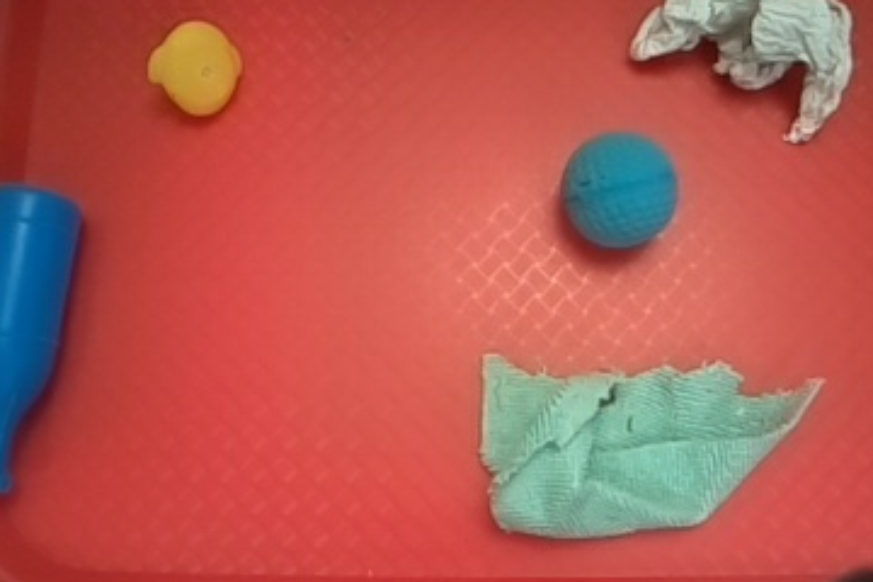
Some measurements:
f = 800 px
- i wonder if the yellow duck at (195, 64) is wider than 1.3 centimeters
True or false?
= true
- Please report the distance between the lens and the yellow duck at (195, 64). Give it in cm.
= 29.2
